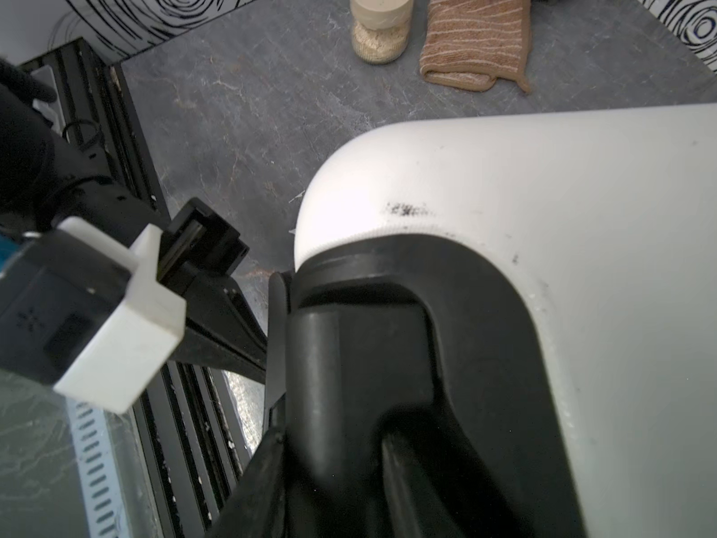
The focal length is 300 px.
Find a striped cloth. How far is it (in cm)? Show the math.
Location: (477, 41)
Edge pixels: (424, 46), (530, 46)
Size in pixels = 530 - 424 = 106 px
Physical size: about 13.8 cm
Depth = focal length * physical size / size in pixels = 300 * 13.8 / 106 = 39.1 cm
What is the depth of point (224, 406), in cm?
33.6
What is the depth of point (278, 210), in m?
0.381
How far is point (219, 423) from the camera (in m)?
0.334
